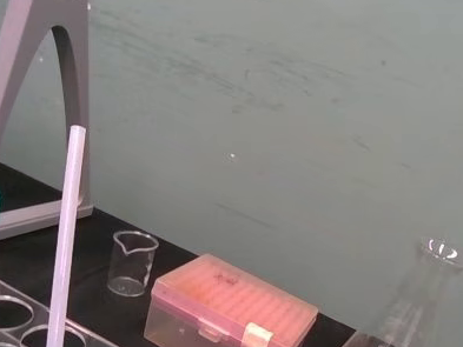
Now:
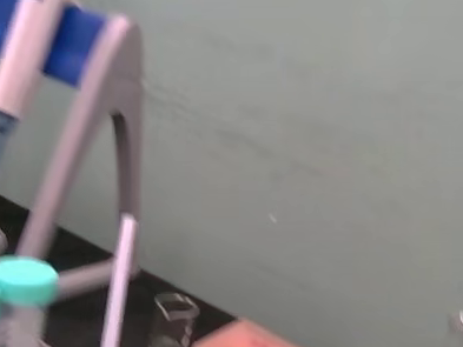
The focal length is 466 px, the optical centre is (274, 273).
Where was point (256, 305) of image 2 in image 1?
[218, 246]
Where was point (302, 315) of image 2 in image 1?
[265, 256]
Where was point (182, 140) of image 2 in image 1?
[133, 70]
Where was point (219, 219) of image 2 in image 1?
[177, 156]
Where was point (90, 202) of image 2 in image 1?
[35, 140]
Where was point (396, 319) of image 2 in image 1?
[359, 257]
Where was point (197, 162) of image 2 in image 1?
[151, 95]
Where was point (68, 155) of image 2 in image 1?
[5, 72]
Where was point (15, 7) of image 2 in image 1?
out of view
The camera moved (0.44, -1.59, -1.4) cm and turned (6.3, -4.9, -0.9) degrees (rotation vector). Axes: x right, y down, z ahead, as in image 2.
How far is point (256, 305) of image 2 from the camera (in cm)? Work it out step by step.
Same point in image 1: (218, 246)
Lens distortion: small
Corrected for the turn = (218, 246) rotated by (-6.3, 4.9, 0.9) degrees = (258, 297)
Disparity in y = 297 − 305 = -8 px, too small to triangulate
Depth ≈ 84.5 cm
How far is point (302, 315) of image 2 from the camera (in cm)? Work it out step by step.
Same point in image 1: (265, 256)
Lens distortion: small
Corrected for the turn = (265, 256) rotated by (-6.3, 4.9, 0.9) degrees = (305, 308)
Disparity in y = 308 − 315 = -7 px, too small to triangulate
Depth ≈ 80.9 cm
